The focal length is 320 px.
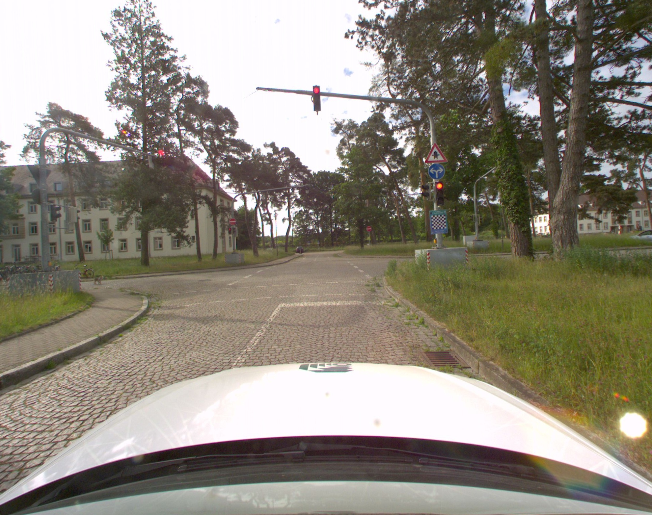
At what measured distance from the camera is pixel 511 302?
5.62 metres

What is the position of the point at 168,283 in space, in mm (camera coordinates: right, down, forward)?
(-8253, 1303, 16684)

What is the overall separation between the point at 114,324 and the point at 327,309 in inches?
185

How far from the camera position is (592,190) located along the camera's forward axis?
3353cm

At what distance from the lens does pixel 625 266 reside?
7.87 m

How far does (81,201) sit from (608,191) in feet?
231

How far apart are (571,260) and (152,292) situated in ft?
48.6

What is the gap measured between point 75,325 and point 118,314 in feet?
4.24

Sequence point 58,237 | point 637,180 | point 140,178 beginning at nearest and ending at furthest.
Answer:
1. point 140,178
2. point 58,237
3. point 637,180

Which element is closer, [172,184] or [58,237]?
[172,184]

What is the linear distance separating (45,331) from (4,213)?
1081 inches

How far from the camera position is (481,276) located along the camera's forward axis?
9197 mm

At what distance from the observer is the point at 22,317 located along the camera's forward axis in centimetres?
704

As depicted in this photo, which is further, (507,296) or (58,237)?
(58,237)

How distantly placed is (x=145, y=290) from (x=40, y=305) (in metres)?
6.33

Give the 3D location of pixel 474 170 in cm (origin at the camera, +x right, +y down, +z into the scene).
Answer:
(1834, -1071, 3932)

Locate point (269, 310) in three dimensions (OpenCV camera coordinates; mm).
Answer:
(-1365, 1236, 7703)

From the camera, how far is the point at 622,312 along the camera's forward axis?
184 inches

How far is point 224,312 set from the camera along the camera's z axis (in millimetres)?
7830

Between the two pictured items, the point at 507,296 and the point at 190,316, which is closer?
the point at 507,296

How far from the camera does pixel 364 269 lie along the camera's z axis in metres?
17.9

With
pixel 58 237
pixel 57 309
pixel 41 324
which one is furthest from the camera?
pixel 58 237

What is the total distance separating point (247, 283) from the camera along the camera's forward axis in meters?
14.0
